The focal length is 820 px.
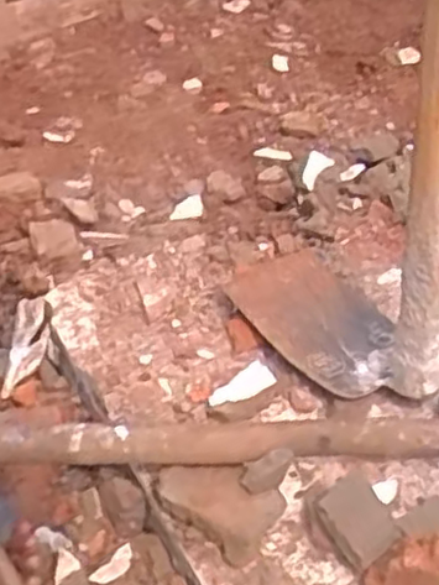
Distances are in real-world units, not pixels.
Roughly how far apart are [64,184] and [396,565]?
77.6 cm

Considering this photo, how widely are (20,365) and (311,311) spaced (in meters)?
0.35

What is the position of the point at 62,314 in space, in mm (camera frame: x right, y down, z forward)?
(-185, 25, 1025)

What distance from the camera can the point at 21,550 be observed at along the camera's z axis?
2.829ft

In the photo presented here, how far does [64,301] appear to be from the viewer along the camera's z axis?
104.3 cm

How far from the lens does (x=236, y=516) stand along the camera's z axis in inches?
30.61

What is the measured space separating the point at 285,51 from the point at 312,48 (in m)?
0.07

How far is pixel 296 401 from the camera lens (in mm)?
929

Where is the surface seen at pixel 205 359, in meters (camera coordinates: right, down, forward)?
(-0.014, 0.075, 0.966)

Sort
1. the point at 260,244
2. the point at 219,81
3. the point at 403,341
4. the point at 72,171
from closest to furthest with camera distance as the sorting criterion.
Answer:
1. the point at 403,341
2. the point at 260,244
3. the point at 72,171
4. the point at 219,81

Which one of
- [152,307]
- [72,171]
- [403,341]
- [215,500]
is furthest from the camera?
[72,171]

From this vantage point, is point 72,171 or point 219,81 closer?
point 72,171

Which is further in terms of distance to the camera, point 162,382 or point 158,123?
point 158,123

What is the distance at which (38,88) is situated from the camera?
59.62 inches

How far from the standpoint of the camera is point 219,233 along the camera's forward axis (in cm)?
119.6

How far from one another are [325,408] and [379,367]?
7.7 cm

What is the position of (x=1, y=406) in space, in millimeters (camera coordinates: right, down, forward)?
(-248, 129, 1007)

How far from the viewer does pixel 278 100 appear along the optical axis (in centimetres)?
151.1

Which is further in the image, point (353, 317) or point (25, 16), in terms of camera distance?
point (25, 16)

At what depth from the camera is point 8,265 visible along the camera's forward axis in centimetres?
110.3

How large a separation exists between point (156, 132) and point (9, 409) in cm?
58.4

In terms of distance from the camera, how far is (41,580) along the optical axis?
0.89 metres

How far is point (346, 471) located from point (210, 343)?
0.748ft
